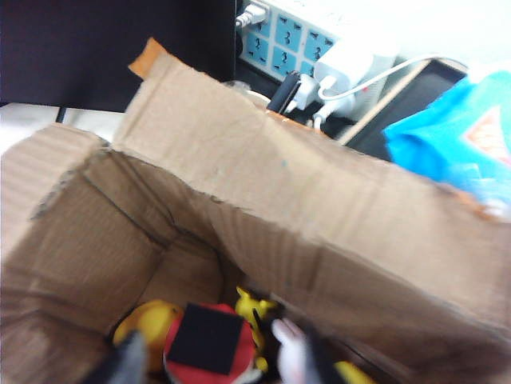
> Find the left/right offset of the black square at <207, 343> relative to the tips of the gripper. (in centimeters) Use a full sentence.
The horizontal offset in the image from the tool tip to the black square at <207, 343> is 2.0 cm left.
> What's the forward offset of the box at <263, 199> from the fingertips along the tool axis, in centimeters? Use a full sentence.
Depth-wise, along the approach, the box at <263, 199> lies in front of the fingers by 7.7 cm.
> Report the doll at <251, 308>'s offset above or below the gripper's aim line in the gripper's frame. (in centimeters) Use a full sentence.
The TCP, moving up or down in the gripper's own frame to center on the doll at <251, 308>, needs to go 11.2 cm down.
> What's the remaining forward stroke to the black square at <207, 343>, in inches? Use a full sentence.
The forward offset of the black square at <207, 343> from the gripper's fingertips along the gripper's pointing direction is 2.4 in.
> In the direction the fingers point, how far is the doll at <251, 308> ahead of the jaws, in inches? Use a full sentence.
The approach-axis offset between the TCP and the doll at <251, 308> is 4.1 in.
